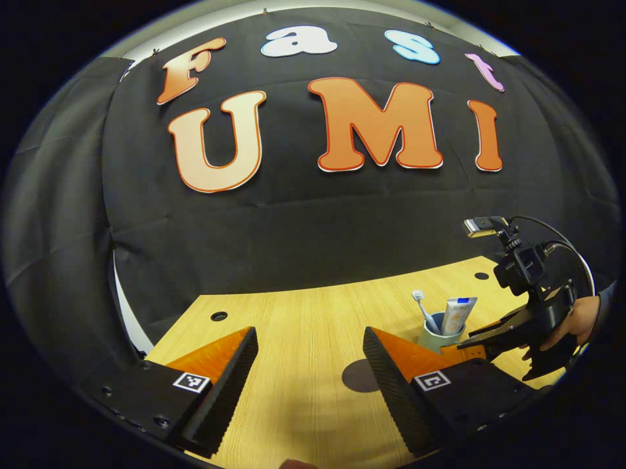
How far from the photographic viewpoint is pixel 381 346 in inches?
4.29

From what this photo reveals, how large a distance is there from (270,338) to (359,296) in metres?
0.305

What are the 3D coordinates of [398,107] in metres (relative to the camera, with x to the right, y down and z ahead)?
(0.242, -0.409, 0.452)

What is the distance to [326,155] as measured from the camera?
0.520 meters

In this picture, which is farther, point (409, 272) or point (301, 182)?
point (409, 272)

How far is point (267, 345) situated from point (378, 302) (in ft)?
1.110

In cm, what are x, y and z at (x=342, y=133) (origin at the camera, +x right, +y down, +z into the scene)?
(8.0, -30.7, 49.3)

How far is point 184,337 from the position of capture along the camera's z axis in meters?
0.428

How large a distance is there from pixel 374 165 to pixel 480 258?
672 millimetres

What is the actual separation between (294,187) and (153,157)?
19.40 inches

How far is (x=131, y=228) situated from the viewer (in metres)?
0.560

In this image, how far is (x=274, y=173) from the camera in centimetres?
53.8

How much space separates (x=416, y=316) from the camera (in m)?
0.463

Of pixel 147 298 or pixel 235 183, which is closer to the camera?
pixel 235 183

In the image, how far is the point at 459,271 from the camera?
63.8 cm

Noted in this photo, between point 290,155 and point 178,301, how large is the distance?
2.478ft

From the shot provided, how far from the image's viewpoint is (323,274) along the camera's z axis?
66.7cm

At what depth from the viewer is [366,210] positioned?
23.24 inches

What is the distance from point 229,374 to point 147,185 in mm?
729

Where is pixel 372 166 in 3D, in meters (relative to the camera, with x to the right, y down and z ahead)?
(0.165, -0.216, 0.538)
